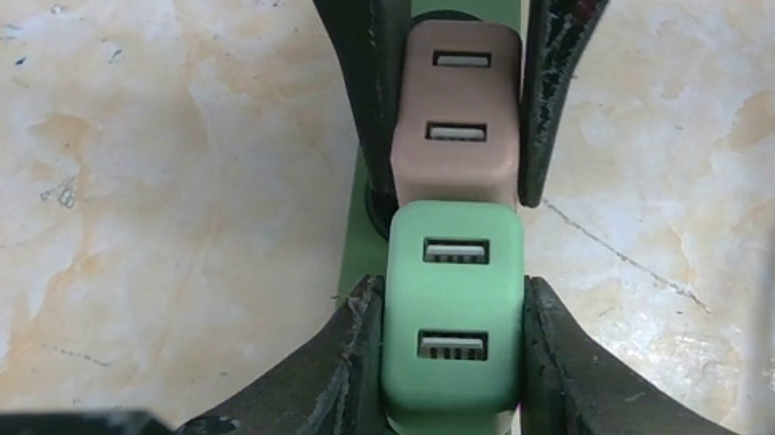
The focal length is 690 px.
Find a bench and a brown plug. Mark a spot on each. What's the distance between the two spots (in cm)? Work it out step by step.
Bench: pixel (88, 141), depth ≈ 23.2 cm
Brown plug: pixel (459, 111), depth ≈ 14.0 cm
Gap across the image ≈ 12.5 cm
Depth gap = 23.2 - 14.0 = 9.2 cm
Distance = √(gap across the image² + depth gap²) = √(12.5² + 9.2²) = 15.5 cm
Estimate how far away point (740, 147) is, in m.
0.233
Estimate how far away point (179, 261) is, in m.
0.212
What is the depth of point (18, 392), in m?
0.193
